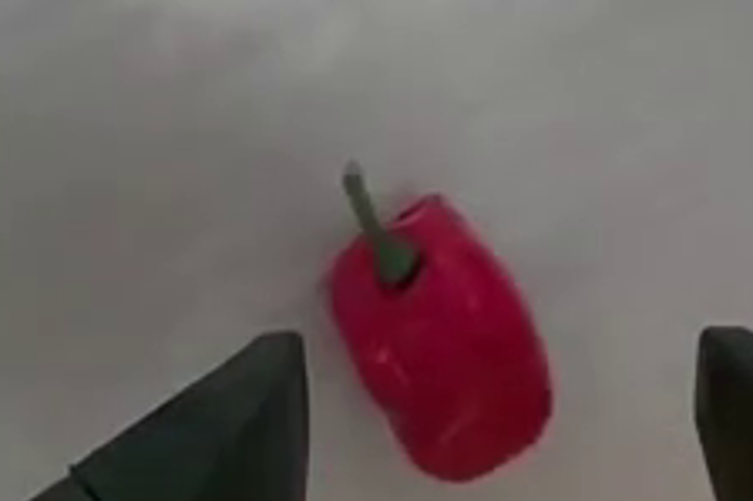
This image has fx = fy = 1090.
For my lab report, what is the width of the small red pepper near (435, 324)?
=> 21 mm.
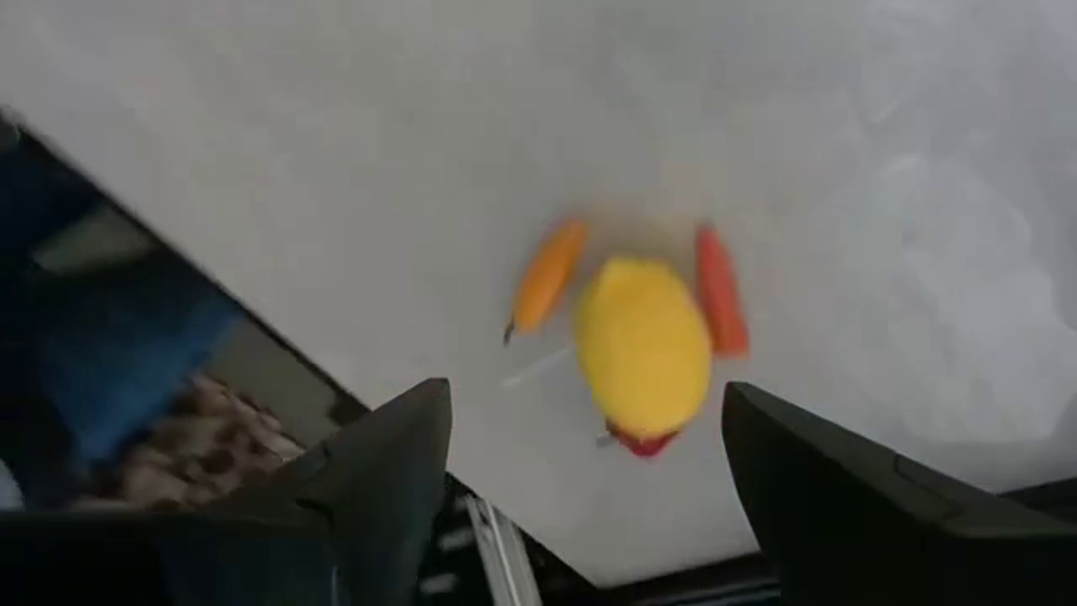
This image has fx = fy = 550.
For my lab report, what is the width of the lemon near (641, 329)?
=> 45 mm.
